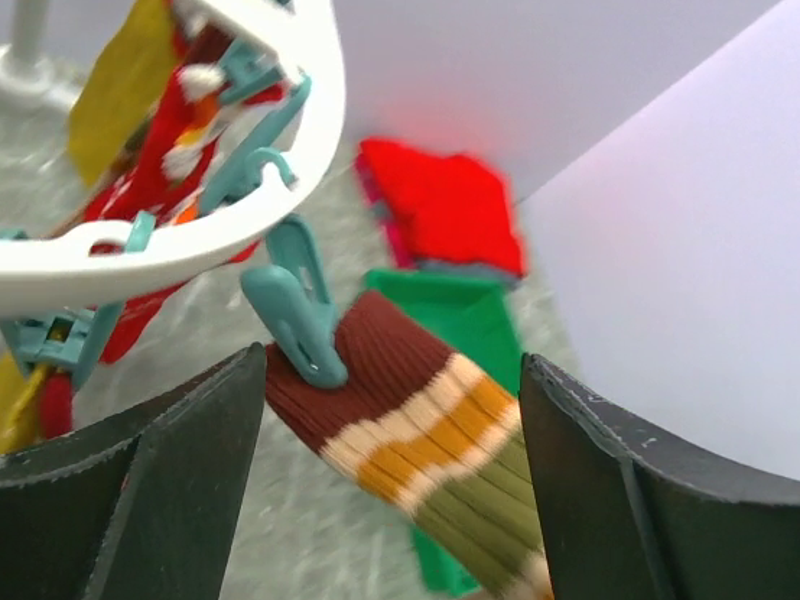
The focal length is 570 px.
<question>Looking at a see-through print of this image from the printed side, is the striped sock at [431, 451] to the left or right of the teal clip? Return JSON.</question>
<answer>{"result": "right"}</answer>
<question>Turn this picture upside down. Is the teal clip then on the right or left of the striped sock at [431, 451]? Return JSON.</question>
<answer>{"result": "right"}</answer>
